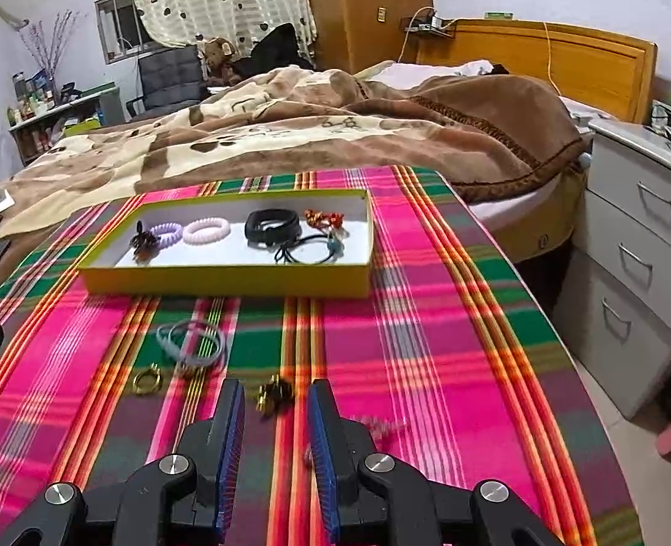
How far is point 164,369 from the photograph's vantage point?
243 millimetres

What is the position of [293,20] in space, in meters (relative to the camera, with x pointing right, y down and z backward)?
(-0.221, -1.817, -2.275)

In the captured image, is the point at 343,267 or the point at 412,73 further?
the point at 412,73

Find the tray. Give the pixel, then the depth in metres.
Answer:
[227,277], 0.299 metres

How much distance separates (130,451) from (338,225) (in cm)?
28.6

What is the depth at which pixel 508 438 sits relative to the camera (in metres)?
0.191

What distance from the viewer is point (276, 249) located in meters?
0.367

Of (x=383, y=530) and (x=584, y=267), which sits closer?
(x=383, y=530)

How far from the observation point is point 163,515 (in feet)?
0.180

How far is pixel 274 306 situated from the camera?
0.979 ft

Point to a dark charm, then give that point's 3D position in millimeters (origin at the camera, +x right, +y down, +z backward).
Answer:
[273,392], at (-36, 71, -215)

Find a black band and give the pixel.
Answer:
(271, 225)

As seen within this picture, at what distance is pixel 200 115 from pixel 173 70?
1.369 m

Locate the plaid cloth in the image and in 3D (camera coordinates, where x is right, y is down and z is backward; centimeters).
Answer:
[429,350], at (6.7, 5.3, -25.4)

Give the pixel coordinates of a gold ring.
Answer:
(147,379)

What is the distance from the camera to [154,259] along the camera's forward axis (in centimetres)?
36.9

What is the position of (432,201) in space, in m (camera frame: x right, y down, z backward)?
(0.120, -0.087, -0.451)

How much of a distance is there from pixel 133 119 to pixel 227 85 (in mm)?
659

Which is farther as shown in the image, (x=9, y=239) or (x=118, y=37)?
(x=118, y=37)

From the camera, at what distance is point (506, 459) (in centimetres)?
18.0

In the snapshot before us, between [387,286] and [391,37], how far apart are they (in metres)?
2.051

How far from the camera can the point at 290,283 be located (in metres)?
0.298
